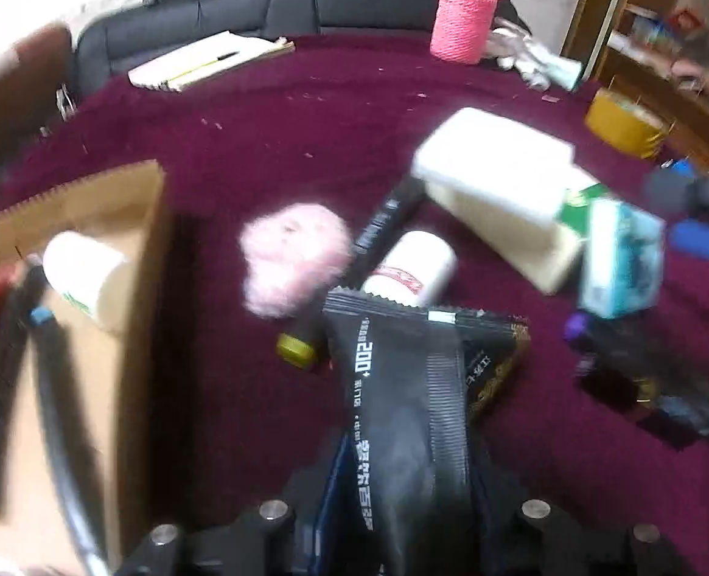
Operator: I want to know how far the black foil pouch seen at (406, 392) is from the camera. (Unit: centimeters) Roughly is fine. Leave out the unit.
Robot: 10
Operator: which of the black marker seen at (372, 234) and the pink fluffy ball seen at (290, 258) does the camera see from farther away
Robot: black marker
Operator: What's the distance from my viewpoint to the small white bottle seen at (412, 267) (centimeters)? Roughly is fine. Leave out the unit.
Robot: 15
Operator: Tell me the distance from the viewpoint to the surface at (588, 331). (Unit: centimeters) Roughly is fine. Leave out the unit.
Robot: 15
Operator: I'd like to know which is nearer the camera: the surface at (573, 342) or the surface at (591, 59).
Robot: surface at (573, 342)
